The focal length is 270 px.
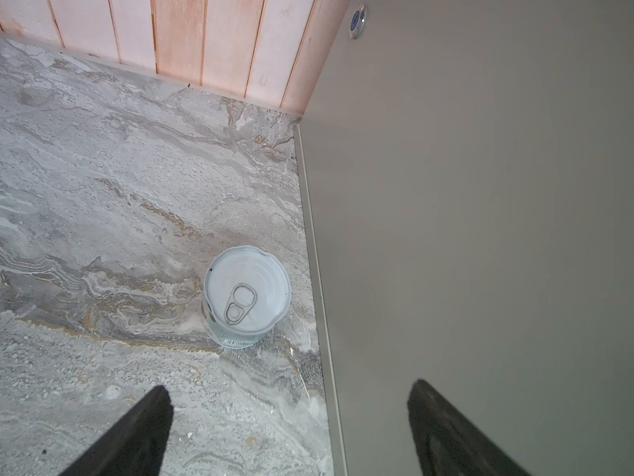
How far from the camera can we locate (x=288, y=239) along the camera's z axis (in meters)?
0.335

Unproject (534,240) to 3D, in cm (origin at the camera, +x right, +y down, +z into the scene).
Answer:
(9.4, 0.1, 12.7)

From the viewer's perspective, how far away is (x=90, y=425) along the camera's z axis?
18.3cm

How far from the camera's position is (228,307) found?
8.20 inches

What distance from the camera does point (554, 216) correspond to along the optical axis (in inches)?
4.77

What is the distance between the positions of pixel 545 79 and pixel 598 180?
0.048 m

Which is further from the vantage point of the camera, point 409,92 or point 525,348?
point 409,92

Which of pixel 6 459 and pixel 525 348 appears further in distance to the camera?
pixel 6 459

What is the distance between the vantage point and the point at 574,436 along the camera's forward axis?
109 millimetres

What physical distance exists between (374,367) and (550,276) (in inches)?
5.29

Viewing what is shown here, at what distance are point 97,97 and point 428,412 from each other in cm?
44.2

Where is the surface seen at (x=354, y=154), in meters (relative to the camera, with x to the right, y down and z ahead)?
(0.034, -0.075, 0.267)

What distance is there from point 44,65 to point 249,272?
368 millimetres

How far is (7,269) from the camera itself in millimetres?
201

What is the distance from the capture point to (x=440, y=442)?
0.078 metres

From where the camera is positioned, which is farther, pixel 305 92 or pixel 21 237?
pixel 305 92

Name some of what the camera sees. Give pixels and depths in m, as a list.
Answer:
- marble (147,270): 0.248 m

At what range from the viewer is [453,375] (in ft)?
0.509
